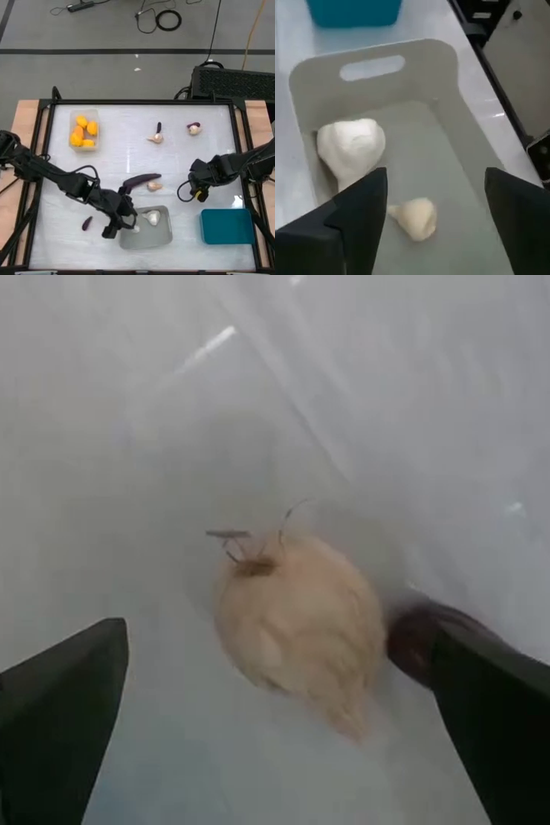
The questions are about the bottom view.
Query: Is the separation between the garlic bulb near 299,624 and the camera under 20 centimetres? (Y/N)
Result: Y
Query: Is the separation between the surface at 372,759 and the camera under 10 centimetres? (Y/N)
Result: N
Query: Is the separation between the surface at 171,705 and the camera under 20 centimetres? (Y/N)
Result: Y
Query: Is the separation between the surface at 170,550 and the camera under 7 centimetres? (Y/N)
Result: N
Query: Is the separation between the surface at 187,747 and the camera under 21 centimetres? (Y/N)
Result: Y
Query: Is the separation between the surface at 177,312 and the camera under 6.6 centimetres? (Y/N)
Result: N
